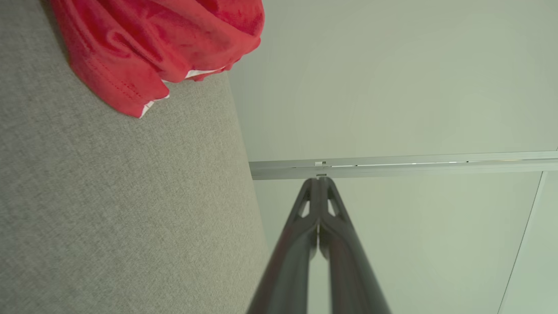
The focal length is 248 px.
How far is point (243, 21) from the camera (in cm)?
21.1
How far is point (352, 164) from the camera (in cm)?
79.7
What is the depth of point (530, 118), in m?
0.66
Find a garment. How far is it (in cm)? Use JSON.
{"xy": [153, 42], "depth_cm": 15.6}
